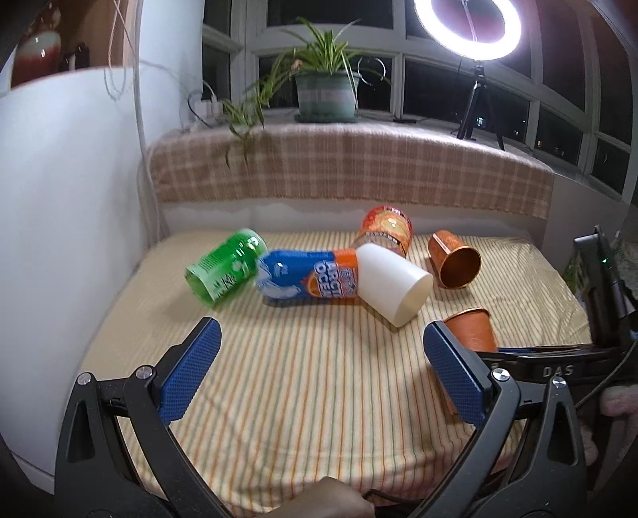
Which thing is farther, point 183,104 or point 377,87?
point 377,87

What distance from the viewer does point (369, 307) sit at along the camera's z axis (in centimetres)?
30.7

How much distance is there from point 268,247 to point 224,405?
284mm

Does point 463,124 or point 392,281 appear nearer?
point 392,281

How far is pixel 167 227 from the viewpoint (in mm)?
493

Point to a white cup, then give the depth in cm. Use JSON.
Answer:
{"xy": [393, 283], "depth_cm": 25.6}

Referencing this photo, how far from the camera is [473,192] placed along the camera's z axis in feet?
1.37

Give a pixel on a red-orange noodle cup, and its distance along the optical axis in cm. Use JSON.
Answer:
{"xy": [385, 233], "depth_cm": 30.9}

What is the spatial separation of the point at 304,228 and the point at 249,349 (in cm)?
28.7

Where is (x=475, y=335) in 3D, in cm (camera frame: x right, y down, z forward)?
(13.6, 7.2, 17.3)

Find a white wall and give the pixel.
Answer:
(60, 219)

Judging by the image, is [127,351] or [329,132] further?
[329,132]

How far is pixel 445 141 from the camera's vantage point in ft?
1.23

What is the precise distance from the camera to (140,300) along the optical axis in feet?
0.99

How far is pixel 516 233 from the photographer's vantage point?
466mm

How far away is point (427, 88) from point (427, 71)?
90 millimetres

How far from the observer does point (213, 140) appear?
0.39 meters

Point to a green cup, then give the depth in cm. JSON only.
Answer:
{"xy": [225, 269], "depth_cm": 29.6}

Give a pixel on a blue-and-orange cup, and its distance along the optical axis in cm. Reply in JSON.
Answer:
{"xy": [307, 275], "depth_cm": 28.7}

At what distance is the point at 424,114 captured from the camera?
97.3 cm

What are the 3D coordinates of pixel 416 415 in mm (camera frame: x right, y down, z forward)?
(94, 157, 184)

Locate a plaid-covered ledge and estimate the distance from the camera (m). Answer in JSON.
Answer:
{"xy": [351, 171], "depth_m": 0.419}

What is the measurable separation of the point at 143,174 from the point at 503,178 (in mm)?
762
